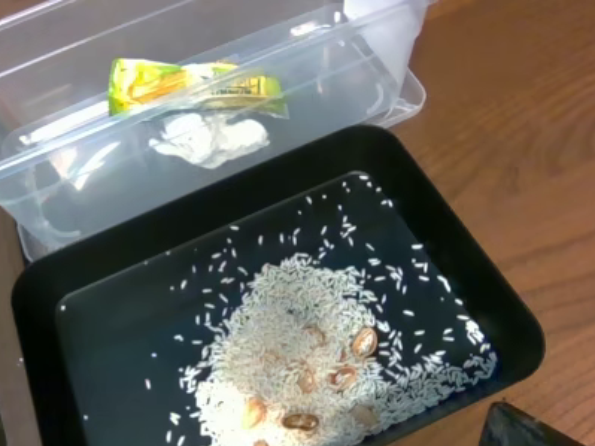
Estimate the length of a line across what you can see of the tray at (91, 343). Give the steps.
Real size ≈ 27.2 cm
Opposite edges: (40, 434), (471, 237)
Size in the image = √((471 - 40)² + (434 - 237)²) = 474 px
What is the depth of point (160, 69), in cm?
33.2
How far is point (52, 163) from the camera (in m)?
0.281
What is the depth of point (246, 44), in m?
0.415
